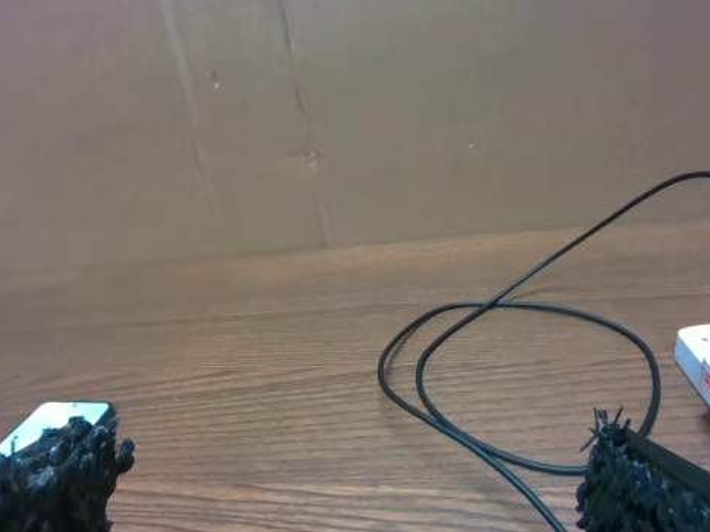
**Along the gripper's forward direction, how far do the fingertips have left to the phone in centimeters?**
about 24.5 cm

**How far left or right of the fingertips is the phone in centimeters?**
25.6 cm left

